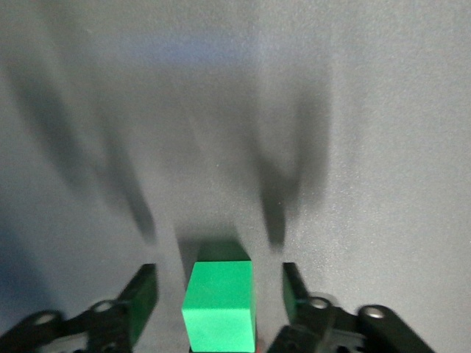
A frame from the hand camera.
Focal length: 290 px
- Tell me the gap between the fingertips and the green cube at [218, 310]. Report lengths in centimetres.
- around 3.0 centimetres
